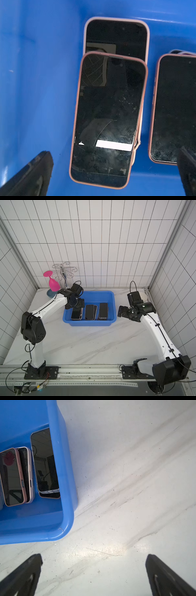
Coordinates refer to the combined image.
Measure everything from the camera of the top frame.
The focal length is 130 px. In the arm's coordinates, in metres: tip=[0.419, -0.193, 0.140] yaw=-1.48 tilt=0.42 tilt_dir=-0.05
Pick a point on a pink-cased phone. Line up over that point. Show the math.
Pink-cased phone: at (107, 121)
Spot straight below the gripper: (105, 124)
Gap right in the image ≈ 0.002 m
Gap up in the image ≈ 0.004 m
Image right, in the arm's axes = (cos(yaw), sin(yaw)) = (cos(-1.48), sin(-1.48)) = (0.091, -0.996)
Image up, in the arm's axes = (-sin(yaw), cos(yaw)) = (0.996, 0.091)
Move = gap right · image right + gap up · image up = 0.002 · (0.091, -0.996) + 0.004 · (0.996, 0.091) = (0.004, -0.002) m
Target = tip + move = (0.419, -0.193) + (0.004, -0.002) = (0.423, -0.195) m
Distance to move = √(0.004² + (-0.002)²) = 0.004 m
Lined up before moving (within 0.02 m)? 0.004 < 0.02, so yes
